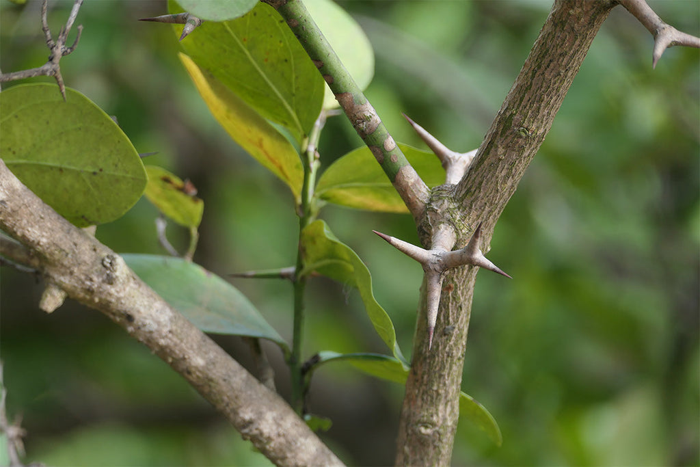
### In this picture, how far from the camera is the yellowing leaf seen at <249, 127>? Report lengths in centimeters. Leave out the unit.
22.1

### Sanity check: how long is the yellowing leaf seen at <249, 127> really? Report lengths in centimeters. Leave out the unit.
3.9

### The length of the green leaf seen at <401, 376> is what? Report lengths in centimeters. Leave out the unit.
4.3

